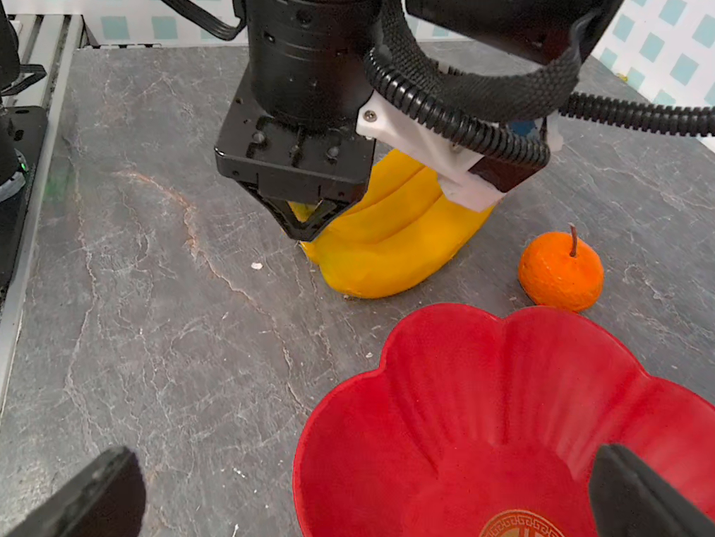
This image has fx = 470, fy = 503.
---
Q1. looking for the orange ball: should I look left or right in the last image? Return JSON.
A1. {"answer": "right"}

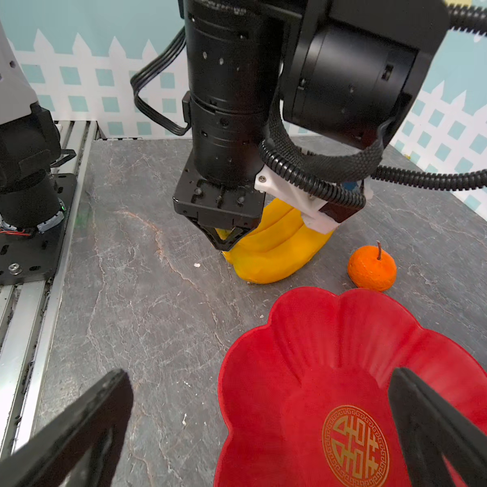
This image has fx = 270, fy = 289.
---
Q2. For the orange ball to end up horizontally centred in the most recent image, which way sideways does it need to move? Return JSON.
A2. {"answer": "left"}

